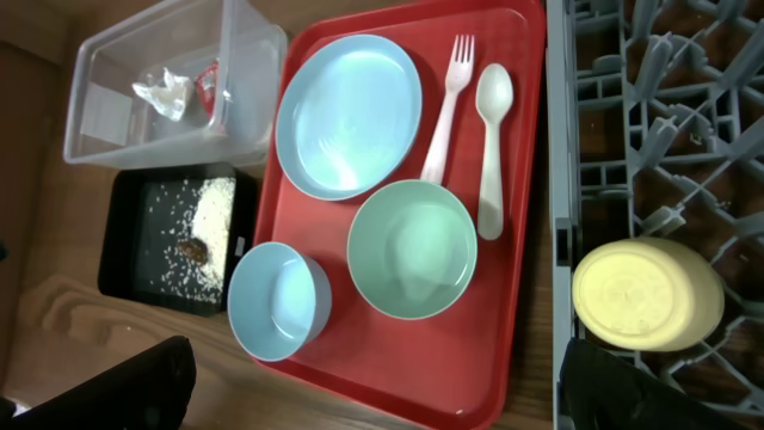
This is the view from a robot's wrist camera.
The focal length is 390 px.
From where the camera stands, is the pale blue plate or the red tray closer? red tray
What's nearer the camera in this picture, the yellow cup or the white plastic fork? yellow cup
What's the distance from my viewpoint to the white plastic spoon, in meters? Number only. 0.35
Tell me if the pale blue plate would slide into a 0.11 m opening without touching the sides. nope
